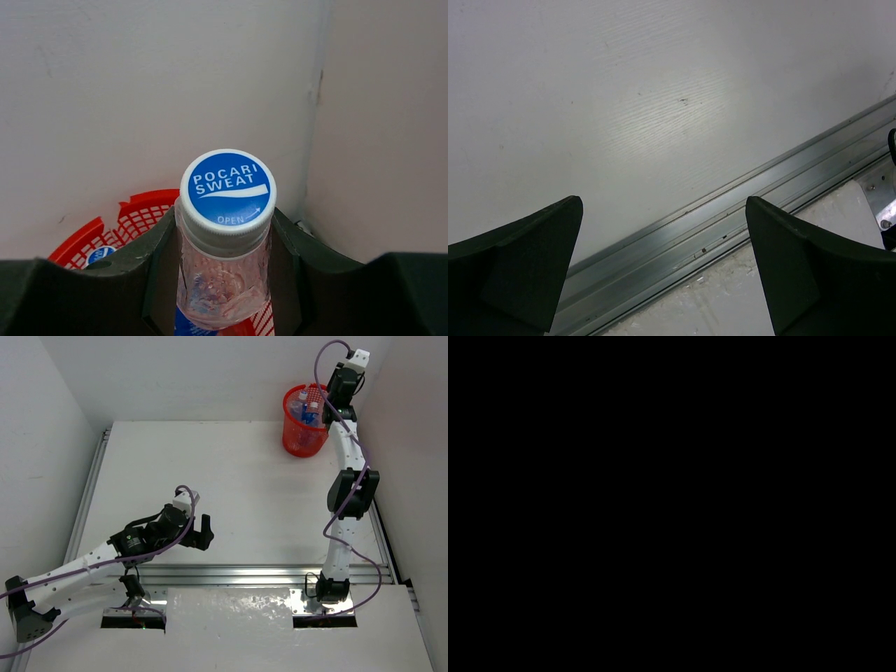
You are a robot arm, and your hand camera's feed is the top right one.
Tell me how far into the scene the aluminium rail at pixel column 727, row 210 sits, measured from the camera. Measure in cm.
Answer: The depth is 34.4 cm.
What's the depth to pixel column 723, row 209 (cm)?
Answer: It's roughly 34.2 cm from the lens.
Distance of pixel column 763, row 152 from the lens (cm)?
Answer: 35.8 cm, roughly.
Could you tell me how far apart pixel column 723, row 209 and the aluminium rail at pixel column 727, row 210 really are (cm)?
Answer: 0.6 cm
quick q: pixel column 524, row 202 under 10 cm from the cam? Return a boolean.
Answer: False
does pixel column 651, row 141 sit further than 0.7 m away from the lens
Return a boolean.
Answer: False
